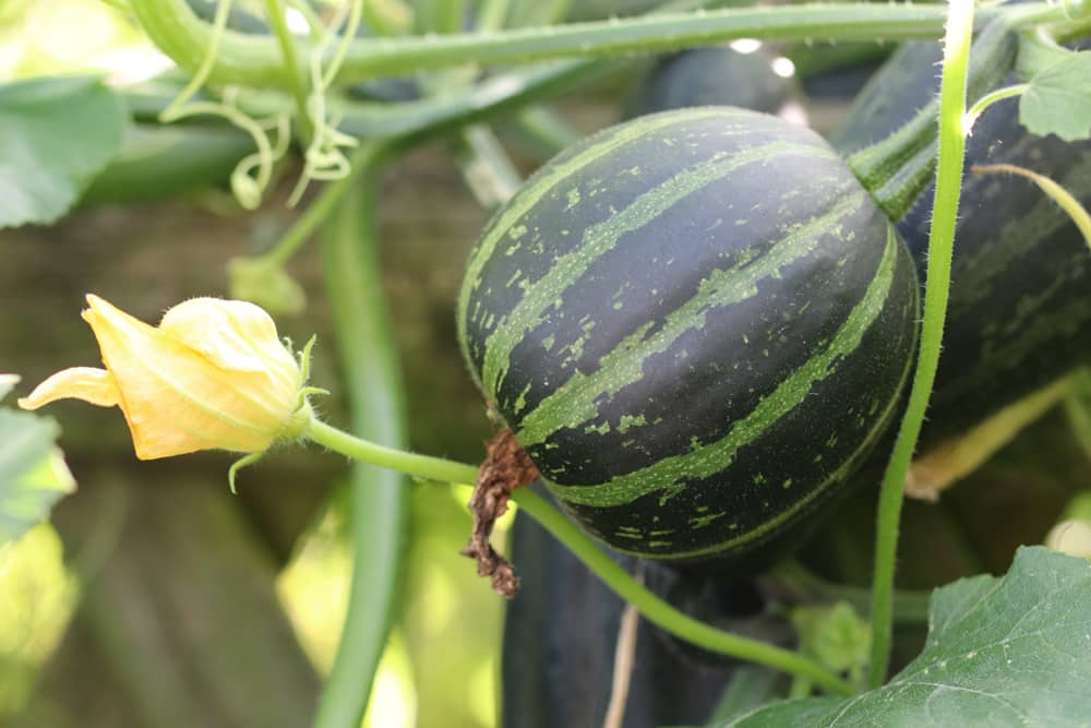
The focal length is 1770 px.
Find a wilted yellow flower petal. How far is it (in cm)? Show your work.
Position in the image: (188, 377)
Edge pixels: (20, 401), (301, 388)
Apparent size = √((301 − 20)² + (401 − 388)²) = 281 px
True size ≈ 8.0 cm
Depth = focal length × true size / apparent size = 1770 × 8.0 / 281 = 50.4 cm
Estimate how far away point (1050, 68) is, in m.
0.55
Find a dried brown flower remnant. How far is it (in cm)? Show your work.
Position in the image: (494, 504)
Edge pixels: (492, 587), (505, 430)
Apparent size = √((505 − 492)² + (587 − 430)²) = 158 px
True size ≈ 5.0 cm
Depth = focal length × true size / apparent size = 1770 × 5.0 / 158 = 56.0 cm
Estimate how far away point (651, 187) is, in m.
0.55
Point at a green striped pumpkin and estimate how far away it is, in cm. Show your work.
Position in the image: (691, 326)
Edge pixels: (547, 480), (848, 169)
Apparent size = √((848 − 547)² + (480 − 169)²) = 433 px
True size ≈ 13.3 cm
Depth = focal length × true size / apparent size = 1770 × 13.3 / 433 = 54.4 cm
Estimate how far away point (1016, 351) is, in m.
0.66
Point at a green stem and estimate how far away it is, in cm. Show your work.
Position in the image: (586, 555)
Edge pixels: (315, 419), (848, 694)
Apparent size = √((848 − 315)² + (694 − 419)²) = 600 px
True size ≈ 19.2 cm
Depth = focal length × true size / apparent size = 1770 × 19.2 / 600 = 56.6 cm
